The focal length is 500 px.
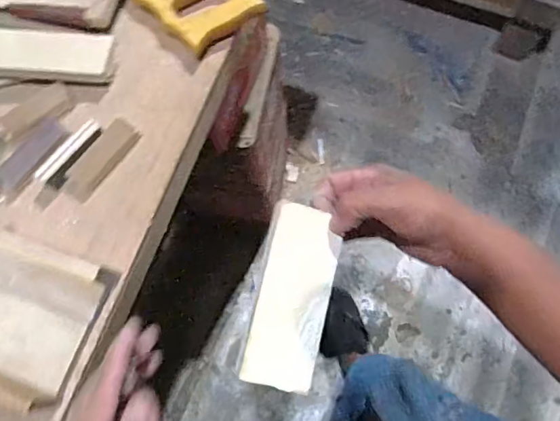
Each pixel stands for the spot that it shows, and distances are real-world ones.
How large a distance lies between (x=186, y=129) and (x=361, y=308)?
32.84 inches

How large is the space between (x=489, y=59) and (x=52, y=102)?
1274 millimetres

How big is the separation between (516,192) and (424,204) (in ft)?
3.55

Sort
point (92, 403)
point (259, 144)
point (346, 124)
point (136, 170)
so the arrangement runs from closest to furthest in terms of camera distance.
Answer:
point (92, 403) → point (136, 170) → point (259, 144) → point (346, 124)

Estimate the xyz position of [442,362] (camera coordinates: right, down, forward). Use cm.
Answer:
(38.7, 36.3, 118.9)

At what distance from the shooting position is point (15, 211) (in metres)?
0.50

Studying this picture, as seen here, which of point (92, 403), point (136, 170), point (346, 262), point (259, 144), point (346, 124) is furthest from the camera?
point (346, 124)

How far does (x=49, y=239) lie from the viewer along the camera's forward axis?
0.49 metres

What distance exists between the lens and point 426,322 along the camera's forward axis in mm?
1212

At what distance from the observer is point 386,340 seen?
1203 millimetres

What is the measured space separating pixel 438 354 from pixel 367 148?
558 mm

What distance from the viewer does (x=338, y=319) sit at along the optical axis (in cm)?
120.9

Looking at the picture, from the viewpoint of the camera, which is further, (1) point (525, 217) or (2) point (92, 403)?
(1) point (525, 217)

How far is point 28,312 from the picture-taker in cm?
46.6

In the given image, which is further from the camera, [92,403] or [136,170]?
[136,170]

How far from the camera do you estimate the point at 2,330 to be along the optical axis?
0.46 m

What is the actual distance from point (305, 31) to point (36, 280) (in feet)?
3.95

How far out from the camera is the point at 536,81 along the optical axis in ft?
4.59

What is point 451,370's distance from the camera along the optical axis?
1183 mm

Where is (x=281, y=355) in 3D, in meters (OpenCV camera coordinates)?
(0.001, 0.103, 0.353)

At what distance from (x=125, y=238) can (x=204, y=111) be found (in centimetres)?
16.1

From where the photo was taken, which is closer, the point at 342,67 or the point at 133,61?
the point at 133,61

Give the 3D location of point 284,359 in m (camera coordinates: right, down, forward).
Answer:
(0.003, 0.105, 0.353)
